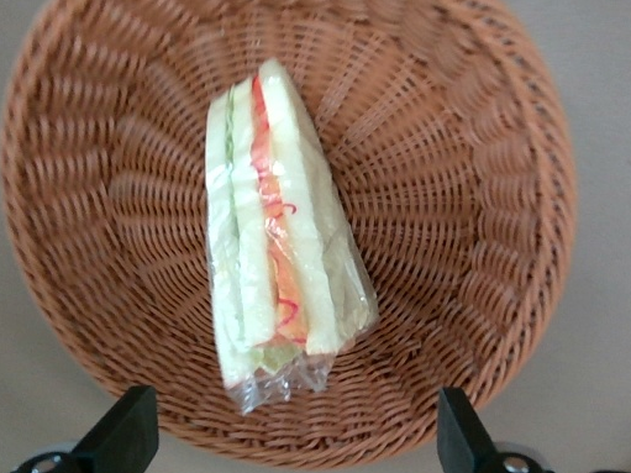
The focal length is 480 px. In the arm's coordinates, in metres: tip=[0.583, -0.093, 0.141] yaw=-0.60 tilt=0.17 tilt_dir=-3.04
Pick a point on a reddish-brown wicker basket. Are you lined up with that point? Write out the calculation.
Reddish-brown wicker basket: pixel (469, 185)
Going straight down, the gripper lands at: (309, 368)
Gap right in the image ≈ 0.071 m
Gap up in the image ≈ 0.052 m
Image right, in the arm's axes = (cos(yaw), sin(yaw)) = (cos(-0.60), sin(-0.60)) = (0.825, -0.565)
Image up, in the arm's axes = (-sin(yaw), cos(yaw)) = (0.565, 0.825)
Move = gap right * image right + gap up * image up = 0.071 * (0.825, -0.565) + 0.052 * (0.565, 0.825) = (0.088, 0.003) m
Target = tip + move = (0.583, -0.093) + (0.088, 0.003) = (0.671, -0.090) m
Length of the move = sqrt(0.088^2 + 0.003^2) = 0.088 m
Lined up (within 0.02 m)? 0.088 >= 0.02, so no
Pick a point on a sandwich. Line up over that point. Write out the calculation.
Sandwich: pixel (269, 236)
Going straight down, the gripper lands at: (309, 368)
Gap right in the image ≈ -0.021 m
Gap up in the image ≈ 0.044 m
Image right, in the arm's axes = (cos(yaw), sin(yaw)) = (cos(-0.60), sin(-0.60)) = (0.825, -0.565)
Image up, in the arm's axes = (-sin(yaw), cos(yaw)) = (0.565, 0.825)
Move = gap right * image right + gap up * image up = -0.021 * (0.825, -0.565) + 0.044 * (0.565, 0.825) = (0.008, 0.048) m
Target = tip + move = (0.583, -0.093) + (0.008, 0.048) = (0.591, -0.045) m
Length of the move = sqrt(0.008^2 + 0.048^2) = 0.049 m
Already lined up (within 0.02 m)? 0.049 >= 0.02, so no
